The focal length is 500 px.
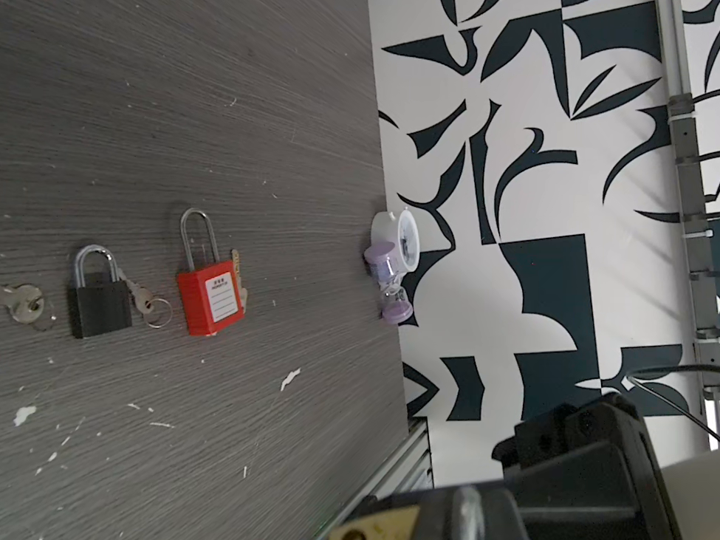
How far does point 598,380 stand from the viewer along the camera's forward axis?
0.699 meters

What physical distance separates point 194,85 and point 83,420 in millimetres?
242

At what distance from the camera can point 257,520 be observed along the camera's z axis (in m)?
0.459

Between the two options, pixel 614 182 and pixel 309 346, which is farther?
pixel 614 182

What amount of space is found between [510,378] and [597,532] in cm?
64.6

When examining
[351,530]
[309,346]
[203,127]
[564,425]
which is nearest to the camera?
[351,530]

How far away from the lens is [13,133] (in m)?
0.310

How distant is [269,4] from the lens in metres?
0.528

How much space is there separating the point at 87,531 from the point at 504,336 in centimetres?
57.4

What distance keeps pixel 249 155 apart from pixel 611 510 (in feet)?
1.378

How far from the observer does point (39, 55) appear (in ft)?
1.062

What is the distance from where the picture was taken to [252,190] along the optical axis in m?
0.484

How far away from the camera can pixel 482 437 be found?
0.786m

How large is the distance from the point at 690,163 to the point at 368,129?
456 mm

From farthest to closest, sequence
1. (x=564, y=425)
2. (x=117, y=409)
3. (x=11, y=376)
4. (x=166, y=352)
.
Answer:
(x=166, y=352)
(x=117, y=409)
(x=11, y=376)
(x=564, y=425)

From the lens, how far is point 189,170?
1.374 ft

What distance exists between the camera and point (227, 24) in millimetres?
468

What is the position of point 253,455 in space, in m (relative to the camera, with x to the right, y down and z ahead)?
(-0.084, 0.146, 0.459)

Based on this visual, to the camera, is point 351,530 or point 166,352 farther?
point 166,352

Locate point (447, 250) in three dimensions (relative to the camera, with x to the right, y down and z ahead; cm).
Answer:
(14.6, -3.1, 79.3)

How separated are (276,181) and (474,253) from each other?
0.373 meters

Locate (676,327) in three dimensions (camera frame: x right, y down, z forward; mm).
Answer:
(457, 79, 646)
